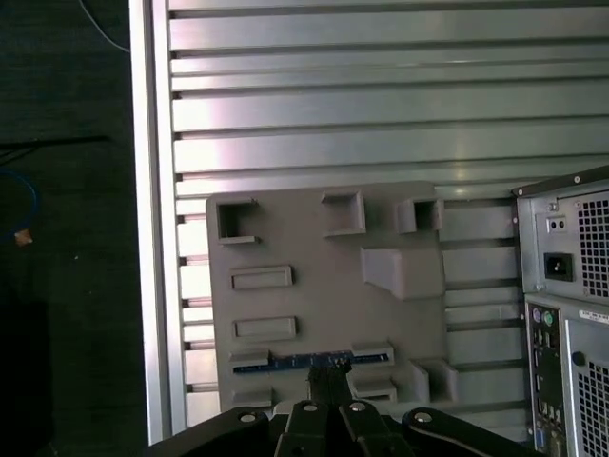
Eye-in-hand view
Estimate how far from the lens the worktop near 381,94 is. Measure in inches. Answer in JSON.

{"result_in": 14.4}

Find the distance between the worktop near 381,94 and the gray holder near 314,238. Measure in inches. Answer in JSON.

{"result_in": 6.1}

Does the gray holder near 314,238 fall at a range of less than 8 inches from the camera? Answer in JSON.

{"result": false}

Along the viewing direction, how far away is pixel 369,139? Measure in inches. Answer in JSON.

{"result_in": 14.3}

